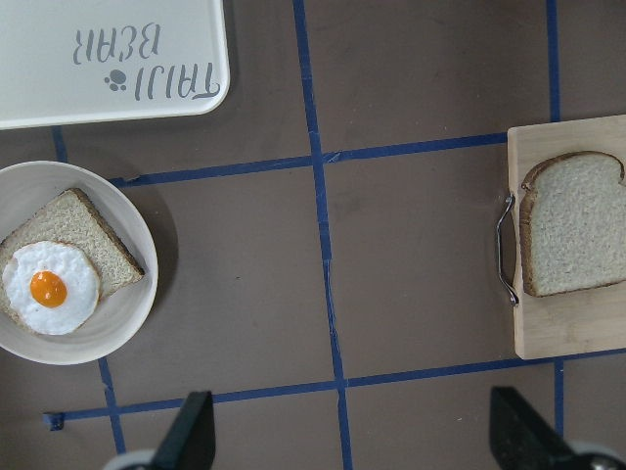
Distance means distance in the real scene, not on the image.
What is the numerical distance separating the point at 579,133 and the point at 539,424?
39.7 centimetres

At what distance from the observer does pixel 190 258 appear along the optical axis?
45.6 centimetres

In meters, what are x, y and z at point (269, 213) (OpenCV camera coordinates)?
(-0.045, -0.021, 0.451)

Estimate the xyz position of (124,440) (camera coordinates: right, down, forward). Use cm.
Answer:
(-20.5, 22.1, 48.9)

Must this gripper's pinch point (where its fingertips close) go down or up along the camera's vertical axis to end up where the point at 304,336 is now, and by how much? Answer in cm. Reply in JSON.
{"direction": "down", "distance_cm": 4.8}

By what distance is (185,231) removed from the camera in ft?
1.479

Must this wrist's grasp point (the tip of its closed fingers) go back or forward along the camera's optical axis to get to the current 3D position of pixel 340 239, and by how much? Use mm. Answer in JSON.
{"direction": "forward", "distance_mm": 297}

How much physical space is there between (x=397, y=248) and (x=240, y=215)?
161 millimetres

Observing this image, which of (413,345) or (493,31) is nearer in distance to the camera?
(493,31)

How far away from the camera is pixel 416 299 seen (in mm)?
470

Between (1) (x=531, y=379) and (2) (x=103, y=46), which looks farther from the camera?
(1) (x=531, y=379)

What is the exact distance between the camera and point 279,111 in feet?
1.425

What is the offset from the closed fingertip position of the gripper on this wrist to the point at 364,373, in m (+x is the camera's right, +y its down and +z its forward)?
(0.041, 0.089, 0.323)

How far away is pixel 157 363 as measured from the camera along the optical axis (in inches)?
18.67

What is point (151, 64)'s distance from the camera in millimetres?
422

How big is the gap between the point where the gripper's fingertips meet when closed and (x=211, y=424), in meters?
0.047

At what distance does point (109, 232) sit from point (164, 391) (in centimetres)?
17.8

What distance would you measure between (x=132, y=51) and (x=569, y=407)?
1.899 ft

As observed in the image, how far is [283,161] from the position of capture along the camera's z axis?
1.452ft

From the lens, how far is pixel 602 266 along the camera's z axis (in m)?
0.444

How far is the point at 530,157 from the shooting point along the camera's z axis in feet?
1.427

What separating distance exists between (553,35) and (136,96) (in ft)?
1.304

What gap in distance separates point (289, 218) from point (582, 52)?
1.062 feet

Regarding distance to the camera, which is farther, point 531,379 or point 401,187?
point 531,379

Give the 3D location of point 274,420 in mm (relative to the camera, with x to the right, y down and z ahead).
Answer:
(-44, 199, 490)
